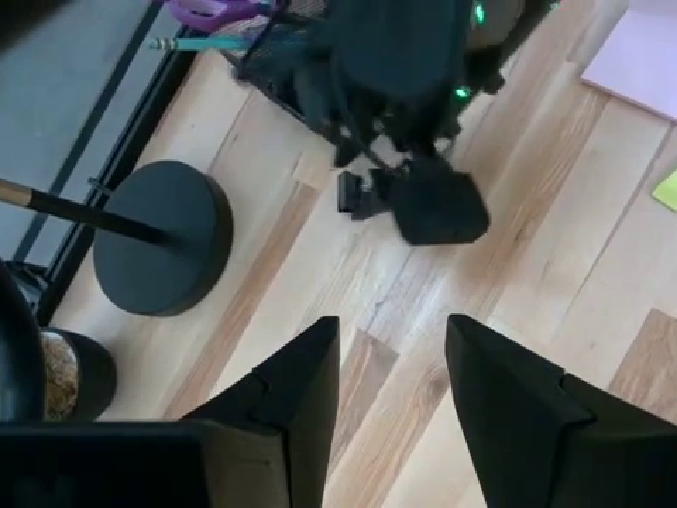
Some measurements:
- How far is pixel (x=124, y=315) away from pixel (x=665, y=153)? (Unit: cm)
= 49.0
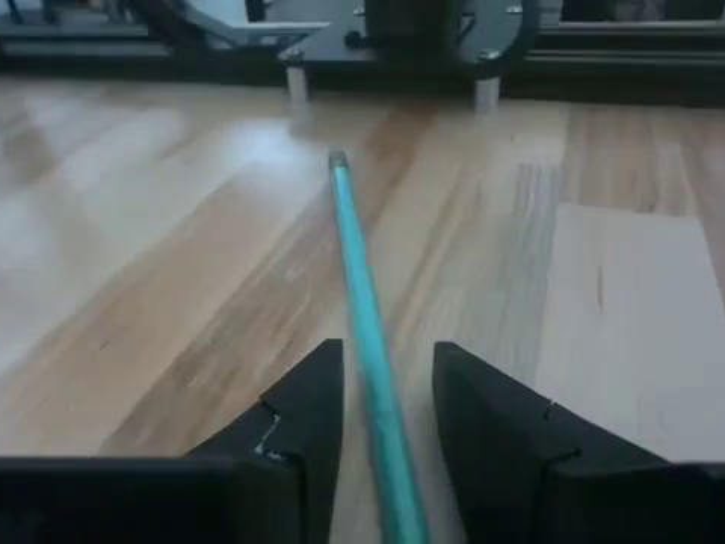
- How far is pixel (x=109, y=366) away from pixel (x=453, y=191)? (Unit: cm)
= 12.6
